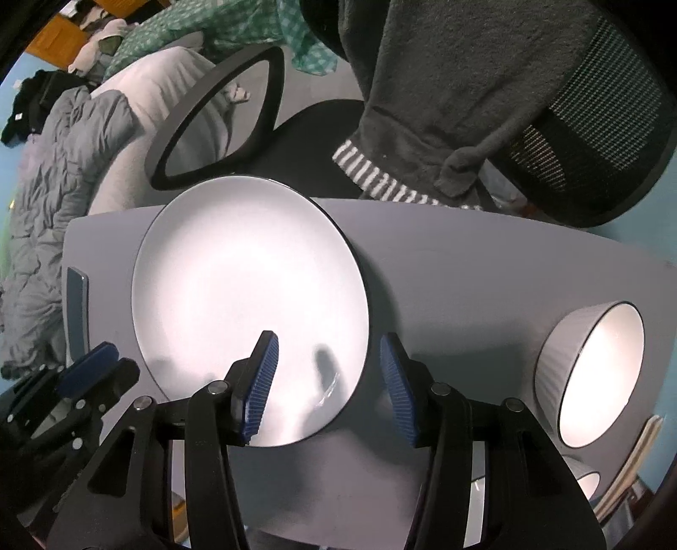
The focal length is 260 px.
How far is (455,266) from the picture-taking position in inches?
6.23

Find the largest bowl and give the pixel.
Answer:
(593, 372)

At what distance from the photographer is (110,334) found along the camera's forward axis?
223mm

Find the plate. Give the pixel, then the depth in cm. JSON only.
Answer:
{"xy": [250, 296], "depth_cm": 17.3}

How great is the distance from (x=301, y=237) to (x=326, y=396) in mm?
93

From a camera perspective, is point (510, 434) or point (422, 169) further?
point (422, 169)

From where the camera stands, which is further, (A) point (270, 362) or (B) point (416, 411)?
(A) point (270, 362)

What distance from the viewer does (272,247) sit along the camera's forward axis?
16.0cm

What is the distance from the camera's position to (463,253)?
6.18 inches

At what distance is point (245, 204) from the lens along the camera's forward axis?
14.8 centimetres

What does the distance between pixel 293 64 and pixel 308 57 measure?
0.07m

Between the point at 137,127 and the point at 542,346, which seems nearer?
the point at 542,346

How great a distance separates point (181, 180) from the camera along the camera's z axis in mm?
343

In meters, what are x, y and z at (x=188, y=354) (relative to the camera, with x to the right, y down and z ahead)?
(-0.106, 0.062, 0.173)

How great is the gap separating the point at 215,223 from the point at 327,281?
0.273ft

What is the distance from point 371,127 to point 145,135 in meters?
0.67

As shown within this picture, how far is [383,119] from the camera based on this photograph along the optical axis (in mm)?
339

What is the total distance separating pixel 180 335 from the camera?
0.17m

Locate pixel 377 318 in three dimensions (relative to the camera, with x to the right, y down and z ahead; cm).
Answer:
(3.3, 2.9, 16.8)
